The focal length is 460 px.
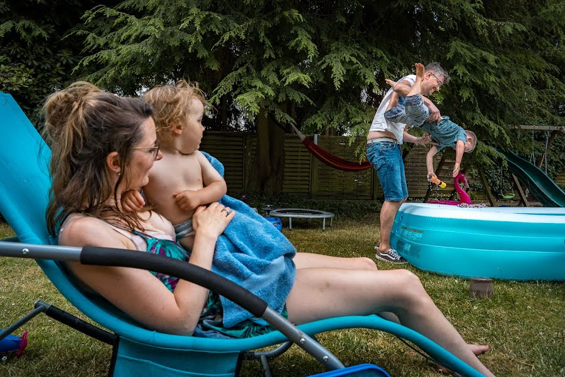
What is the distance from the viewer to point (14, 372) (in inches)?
77.5

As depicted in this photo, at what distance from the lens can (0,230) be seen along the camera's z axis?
582cm

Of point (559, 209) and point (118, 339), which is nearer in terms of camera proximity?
point (118, 339)

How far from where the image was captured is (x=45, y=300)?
3.01 metres

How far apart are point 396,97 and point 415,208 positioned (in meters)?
1.02

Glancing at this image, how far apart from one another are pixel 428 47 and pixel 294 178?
4205mm

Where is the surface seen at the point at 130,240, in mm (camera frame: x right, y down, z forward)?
(-434, 148, 1322)

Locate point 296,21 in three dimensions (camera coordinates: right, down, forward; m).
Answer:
(0.19, -2.29, 6.33)

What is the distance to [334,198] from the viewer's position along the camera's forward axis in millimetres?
10492

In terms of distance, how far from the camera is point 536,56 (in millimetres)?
7699

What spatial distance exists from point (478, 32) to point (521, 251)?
15.2 feet

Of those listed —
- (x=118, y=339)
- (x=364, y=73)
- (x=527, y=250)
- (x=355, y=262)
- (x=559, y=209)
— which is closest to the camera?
(x=118, y=339)

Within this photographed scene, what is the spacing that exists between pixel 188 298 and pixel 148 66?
18.7 feet

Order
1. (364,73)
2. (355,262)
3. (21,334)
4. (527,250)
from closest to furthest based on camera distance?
1. (355,262)
2. (21,334)
3. (527,250)
4. (364,73)

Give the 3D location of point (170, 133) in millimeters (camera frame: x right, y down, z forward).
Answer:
(-382, -187, 1576)

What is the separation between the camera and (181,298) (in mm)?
1251

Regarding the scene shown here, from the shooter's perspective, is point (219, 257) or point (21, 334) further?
point (21, 334)

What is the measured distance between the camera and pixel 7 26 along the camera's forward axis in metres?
6.52

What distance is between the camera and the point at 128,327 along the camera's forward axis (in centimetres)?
123

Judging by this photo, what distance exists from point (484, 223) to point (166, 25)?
16.3 ft

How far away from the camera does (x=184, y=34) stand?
6.00 m

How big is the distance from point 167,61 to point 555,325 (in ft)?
17.9
